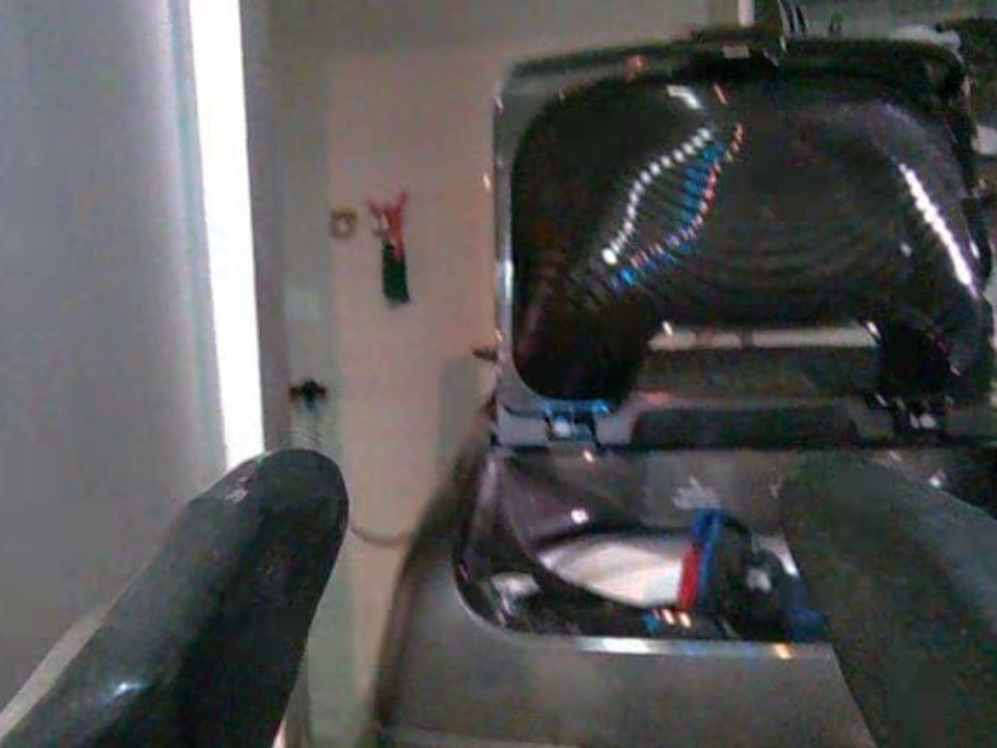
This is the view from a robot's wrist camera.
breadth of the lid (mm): 439
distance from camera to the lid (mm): 620
